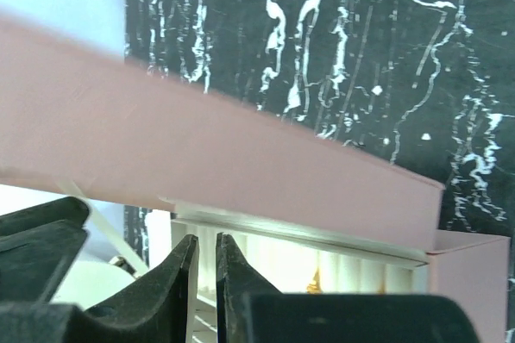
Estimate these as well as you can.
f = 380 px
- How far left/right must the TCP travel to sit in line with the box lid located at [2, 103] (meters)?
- left: 0.032 meters
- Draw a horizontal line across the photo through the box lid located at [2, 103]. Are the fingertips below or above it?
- below
